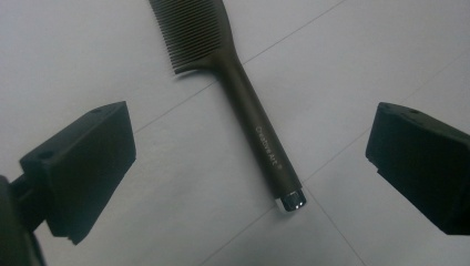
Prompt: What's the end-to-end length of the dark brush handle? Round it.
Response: About 0.11 m.

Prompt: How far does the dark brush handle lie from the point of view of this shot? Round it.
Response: About 0.14 m.

